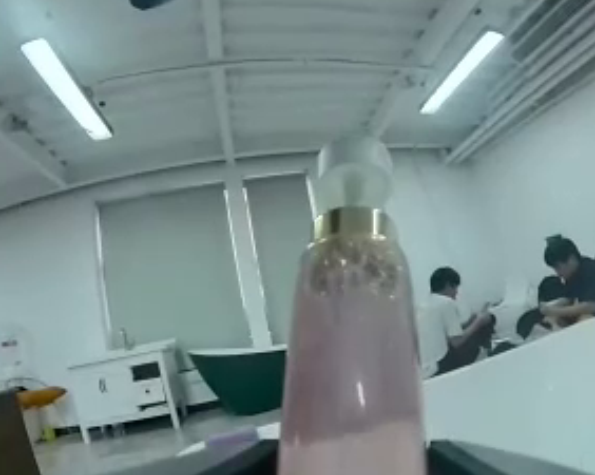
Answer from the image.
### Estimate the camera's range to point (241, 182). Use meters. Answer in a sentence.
Point (241, 182) lies at roughly 3.932 meters from the camera.

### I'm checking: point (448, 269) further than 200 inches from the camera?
nope

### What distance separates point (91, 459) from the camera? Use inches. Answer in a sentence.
Along the camera's viewing axis, point (91, 459) is 84.0 inches out.

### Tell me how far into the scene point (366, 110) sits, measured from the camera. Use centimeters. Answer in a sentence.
Along the camera's viewing axis, point (366, 110) is 351.4 centimeters out.

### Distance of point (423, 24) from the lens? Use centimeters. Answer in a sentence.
From the lens, point (423, 24) is about 230.8 centimeters away.

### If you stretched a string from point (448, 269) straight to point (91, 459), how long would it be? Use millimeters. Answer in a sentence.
Going straight from point (448, 269) to point (91, 459) covers 3260 millimeters.

